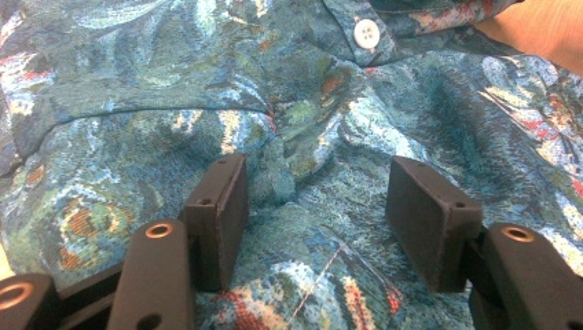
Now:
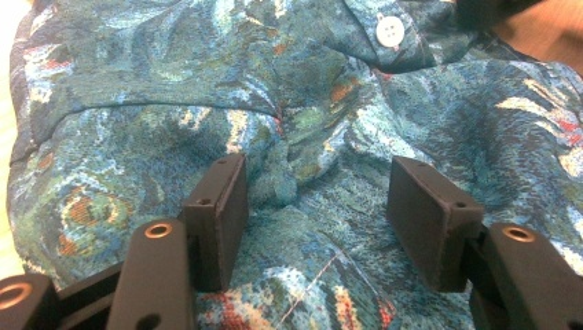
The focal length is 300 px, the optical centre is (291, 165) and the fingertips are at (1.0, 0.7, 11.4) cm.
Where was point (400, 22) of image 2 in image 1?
[376, 26]
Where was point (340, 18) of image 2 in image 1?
[319, 17]
